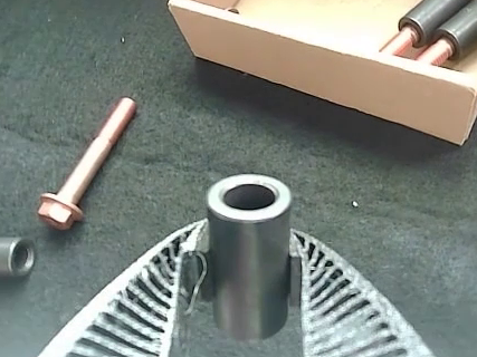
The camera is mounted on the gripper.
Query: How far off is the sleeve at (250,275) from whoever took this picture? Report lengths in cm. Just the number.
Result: 11.4
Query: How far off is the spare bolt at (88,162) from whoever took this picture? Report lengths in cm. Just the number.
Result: 25.5
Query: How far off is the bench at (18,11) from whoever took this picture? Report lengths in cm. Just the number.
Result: 35.5
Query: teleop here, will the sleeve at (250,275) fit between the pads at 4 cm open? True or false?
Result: true
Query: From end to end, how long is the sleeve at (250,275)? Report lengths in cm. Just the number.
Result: 4.0
